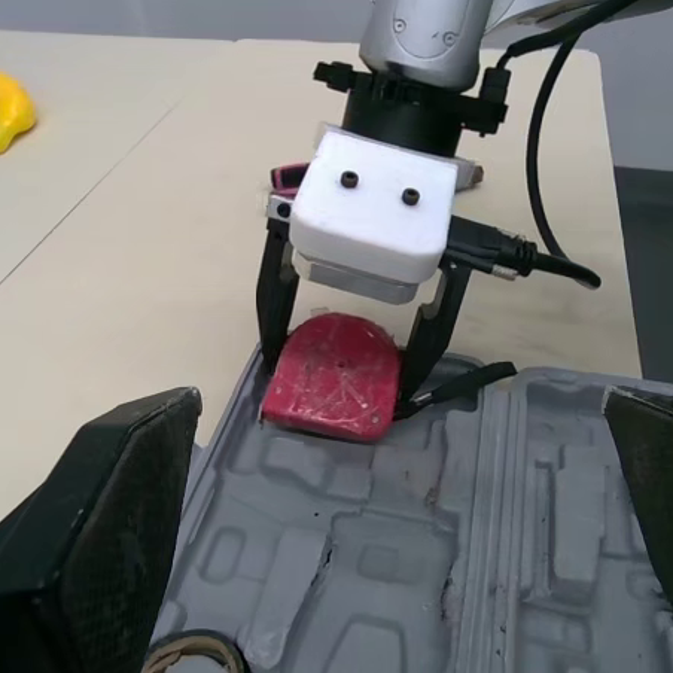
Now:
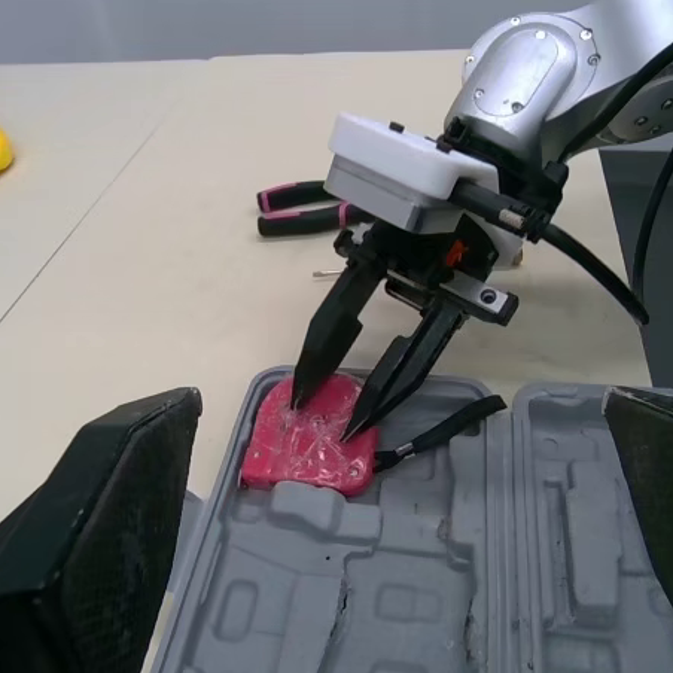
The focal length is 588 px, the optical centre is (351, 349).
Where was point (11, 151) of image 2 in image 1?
[34, 113]
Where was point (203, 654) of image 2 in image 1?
[186, 591]
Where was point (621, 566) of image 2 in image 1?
[603, 547]
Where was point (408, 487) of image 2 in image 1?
[401, 455]
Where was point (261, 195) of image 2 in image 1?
[274, 172]
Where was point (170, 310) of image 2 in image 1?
[182, 272]
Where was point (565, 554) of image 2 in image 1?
[548, 529]
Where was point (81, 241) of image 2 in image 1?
[101, 201]
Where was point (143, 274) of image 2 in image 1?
[159, 237]
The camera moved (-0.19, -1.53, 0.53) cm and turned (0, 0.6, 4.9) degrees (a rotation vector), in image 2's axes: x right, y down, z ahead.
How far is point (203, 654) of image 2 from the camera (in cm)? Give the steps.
In image 1: (186, 591)
Lens distortion: small
Without the rotation = (186, 591) rotated by (0, -0.6, -4.9) degrees = (201, 605)
Disparity in y = 605 - 654 = -49 px
Pixels from centre = 605 - 349 = 256 px
Depth = (focal length · move down - pixels from centre · move ahead) / disparity = (588 · (-1.53) - 256 · 0.53) / (-49) = (-899.64 - 135.68) / (-49) = -1035.32 / (-49) = 21.1 cm
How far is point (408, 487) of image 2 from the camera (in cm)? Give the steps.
In image 1: (401, 455)
Lens distortion: small
Without the rotation = (401, 455) rotated by (0, -0.6, -4.9) degrees = (404, 451)
Disparity in y = 451 - 487 = -36 px
Pixels from centre = 451 - 349 = 102 px
Depth = (focal length · move down - pixels from centre · move ahead) / disparity = (588 · (-1.53) - 102 · 0.53) / (-36) = (-899.64 - 54.06) / (-36) = -953.7 / (-36) = 26.5 cm
